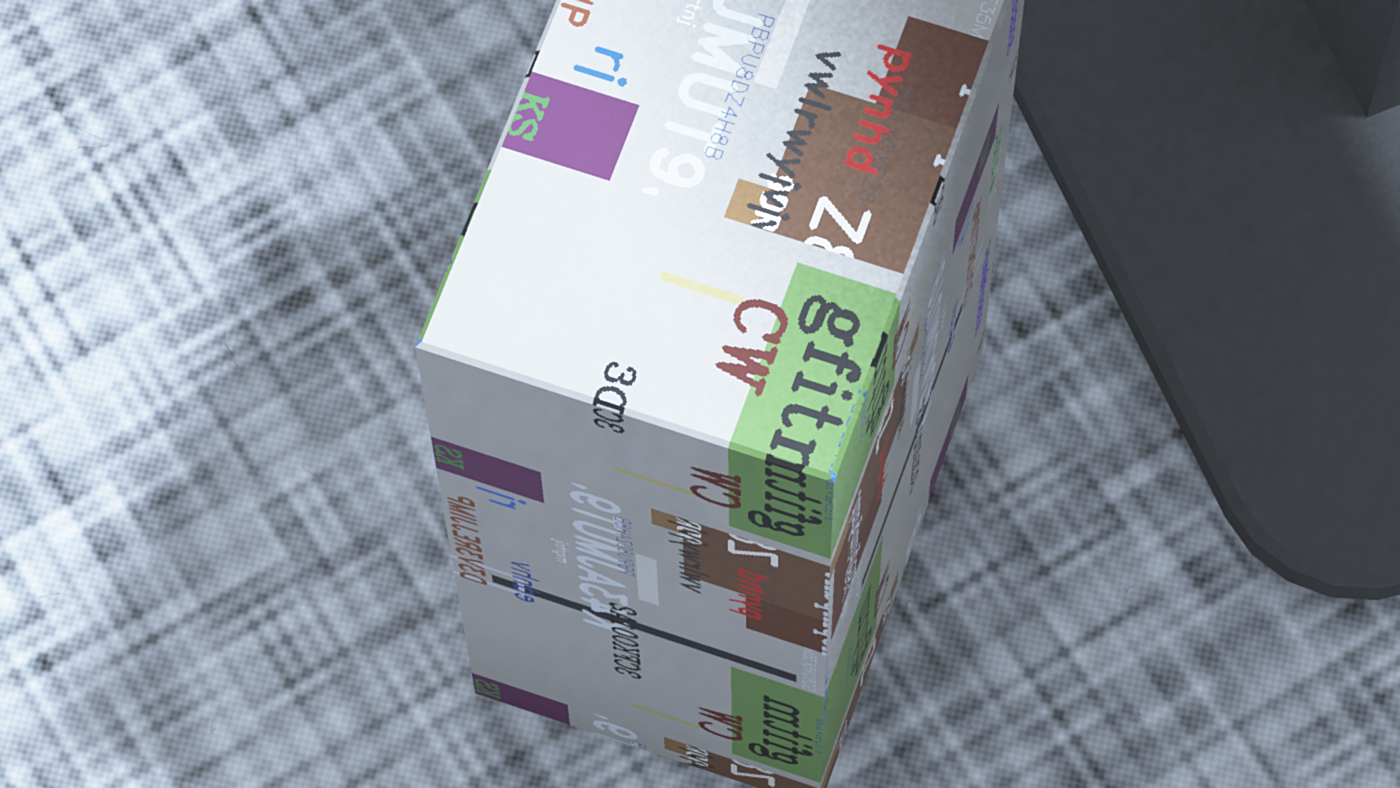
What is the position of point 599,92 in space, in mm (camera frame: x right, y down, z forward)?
(-15, -44, 673)

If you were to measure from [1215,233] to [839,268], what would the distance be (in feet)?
0.579

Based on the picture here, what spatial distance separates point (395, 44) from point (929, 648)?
0.152m

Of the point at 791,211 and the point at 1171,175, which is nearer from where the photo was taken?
the point at 791,211

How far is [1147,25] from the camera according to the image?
83.9cm

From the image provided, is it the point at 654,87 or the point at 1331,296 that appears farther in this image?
the point at 1331,296

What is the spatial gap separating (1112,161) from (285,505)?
0.160 meters

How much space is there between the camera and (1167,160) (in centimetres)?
82.8

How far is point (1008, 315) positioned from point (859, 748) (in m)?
0.086

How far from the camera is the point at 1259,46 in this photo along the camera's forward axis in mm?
837

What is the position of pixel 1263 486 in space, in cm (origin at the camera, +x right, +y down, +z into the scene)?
(9.8, 1.6, 80.4)

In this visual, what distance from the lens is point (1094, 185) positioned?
2.712 ft

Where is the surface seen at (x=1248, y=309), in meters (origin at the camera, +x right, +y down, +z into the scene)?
(0.097, -0.015, 0.817)

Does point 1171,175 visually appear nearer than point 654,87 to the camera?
No

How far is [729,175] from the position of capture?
2.190 ft

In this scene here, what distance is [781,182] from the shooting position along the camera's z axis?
66.7cm

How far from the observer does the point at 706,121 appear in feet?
2.201

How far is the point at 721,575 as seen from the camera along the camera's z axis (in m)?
0.702

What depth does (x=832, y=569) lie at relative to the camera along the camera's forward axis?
0.686 m

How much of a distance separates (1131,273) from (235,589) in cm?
16.8

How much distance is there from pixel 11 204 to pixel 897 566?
177 mm
